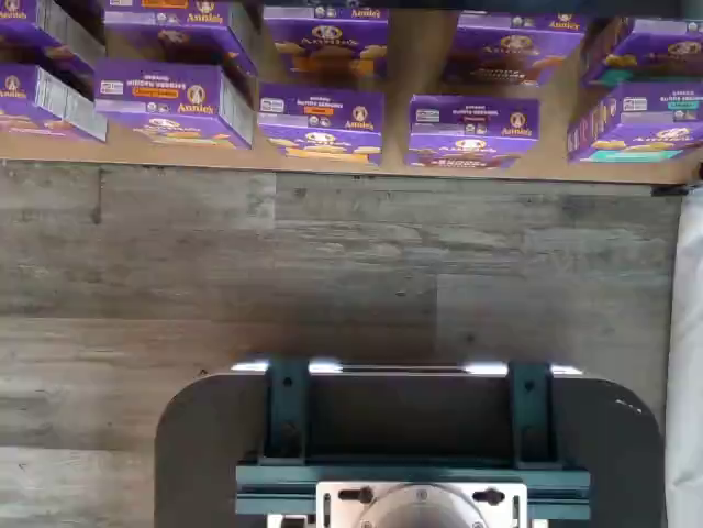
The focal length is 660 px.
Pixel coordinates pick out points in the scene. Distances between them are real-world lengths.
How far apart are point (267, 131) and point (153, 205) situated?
12.93 inches

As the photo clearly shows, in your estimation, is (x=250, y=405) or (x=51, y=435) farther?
(x=51, y=435)

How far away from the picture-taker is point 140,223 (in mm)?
1010

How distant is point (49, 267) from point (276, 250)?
0.346 metres

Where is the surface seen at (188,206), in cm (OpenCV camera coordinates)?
(-26.2, -10.6, 100.7)

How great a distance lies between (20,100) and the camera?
737 millimetres

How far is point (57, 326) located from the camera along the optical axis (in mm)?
1017

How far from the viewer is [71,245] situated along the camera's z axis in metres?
1.014

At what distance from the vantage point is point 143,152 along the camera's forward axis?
3.095 ft

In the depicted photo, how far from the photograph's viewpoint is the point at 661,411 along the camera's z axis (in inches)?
38.85

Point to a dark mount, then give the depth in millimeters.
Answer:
(411, 440), 675 millimeters

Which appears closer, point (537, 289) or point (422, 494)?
point (422, 494)

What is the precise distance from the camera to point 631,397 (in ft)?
2.174

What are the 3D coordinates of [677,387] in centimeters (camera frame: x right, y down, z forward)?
(45.5, 16.0, 95.9)

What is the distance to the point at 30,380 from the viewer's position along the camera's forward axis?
102.0 centimetres

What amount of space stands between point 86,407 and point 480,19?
78.5 centimetres

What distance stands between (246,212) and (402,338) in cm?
30.3
